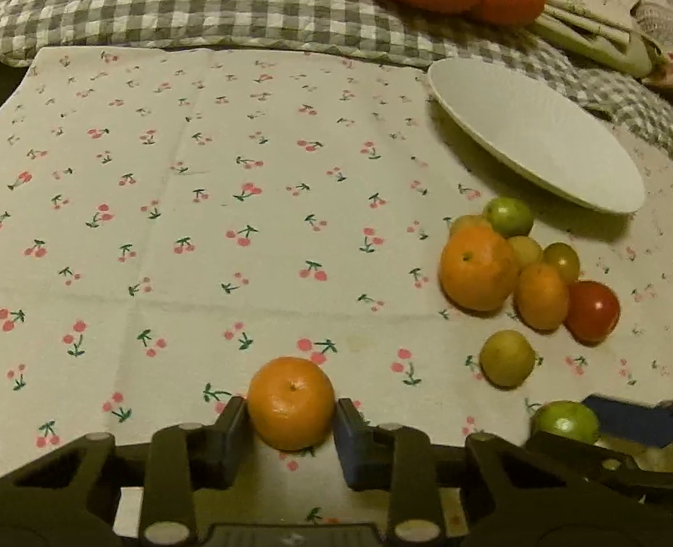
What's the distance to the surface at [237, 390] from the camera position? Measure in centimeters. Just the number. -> 17.0
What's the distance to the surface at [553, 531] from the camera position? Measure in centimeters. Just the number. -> 5.4
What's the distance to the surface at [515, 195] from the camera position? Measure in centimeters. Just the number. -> 29.9
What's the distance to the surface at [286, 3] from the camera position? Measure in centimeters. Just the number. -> 36.7
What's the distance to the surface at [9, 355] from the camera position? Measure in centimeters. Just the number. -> 15.2
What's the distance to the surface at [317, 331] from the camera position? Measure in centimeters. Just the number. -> 19.6
